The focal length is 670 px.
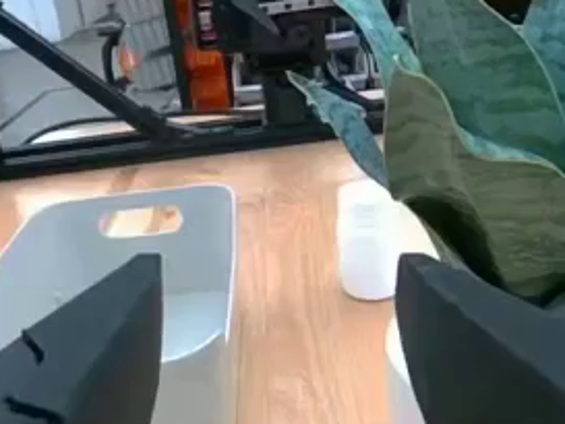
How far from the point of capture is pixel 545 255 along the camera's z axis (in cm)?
21.2

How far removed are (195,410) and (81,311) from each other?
0.745 ft

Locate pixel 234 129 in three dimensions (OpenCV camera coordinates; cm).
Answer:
(-5.8, -9.9, 78.9)

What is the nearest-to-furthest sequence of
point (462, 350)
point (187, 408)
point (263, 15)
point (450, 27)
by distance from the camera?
point (462, 350) < point (450, 27) < point (187, 408) < point (263, 15)

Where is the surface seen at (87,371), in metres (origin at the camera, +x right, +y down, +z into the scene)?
(-0.019, 0.016, 0.065)

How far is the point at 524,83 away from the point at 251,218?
16.20 inches

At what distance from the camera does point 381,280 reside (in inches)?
17.55

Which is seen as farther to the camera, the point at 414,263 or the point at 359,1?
the point at 359,1

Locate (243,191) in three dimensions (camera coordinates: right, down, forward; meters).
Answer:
(-0.040, -0.021, 0.660)

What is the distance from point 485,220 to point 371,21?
0.090 metres

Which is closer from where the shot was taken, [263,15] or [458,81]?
[458,81]

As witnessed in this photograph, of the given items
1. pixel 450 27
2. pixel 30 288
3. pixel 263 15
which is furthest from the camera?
pixel 263 15

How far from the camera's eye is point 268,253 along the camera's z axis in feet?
1.758

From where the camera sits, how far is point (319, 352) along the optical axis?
41.7 cm

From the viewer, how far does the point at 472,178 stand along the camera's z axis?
0.618ft

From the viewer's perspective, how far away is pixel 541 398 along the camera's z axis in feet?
0.231

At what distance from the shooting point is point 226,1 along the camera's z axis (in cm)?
52.5

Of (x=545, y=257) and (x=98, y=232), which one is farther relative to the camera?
(x=98, y=232)

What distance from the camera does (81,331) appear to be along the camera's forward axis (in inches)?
2.89

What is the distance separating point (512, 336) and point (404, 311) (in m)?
0.028

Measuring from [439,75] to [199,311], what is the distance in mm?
295

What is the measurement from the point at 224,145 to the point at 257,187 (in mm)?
119

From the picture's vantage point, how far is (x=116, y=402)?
0.247ft
